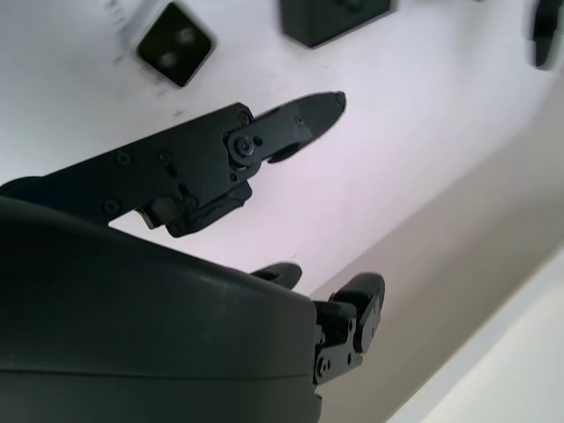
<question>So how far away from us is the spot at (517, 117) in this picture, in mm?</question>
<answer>753 millimeters.</answer>
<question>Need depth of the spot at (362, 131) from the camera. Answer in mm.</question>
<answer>421 millimeters.</answer>
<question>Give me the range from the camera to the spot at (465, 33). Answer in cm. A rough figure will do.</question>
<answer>41 centimeters.</answer>
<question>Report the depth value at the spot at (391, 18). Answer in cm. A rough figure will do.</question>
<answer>32 centimeters.</answer>
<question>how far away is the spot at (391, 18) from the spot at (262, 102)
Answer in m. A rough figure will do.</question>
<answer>0.15 meters.</answer>
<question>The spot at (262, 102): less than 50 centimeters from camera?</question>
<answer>Yep.</answer>
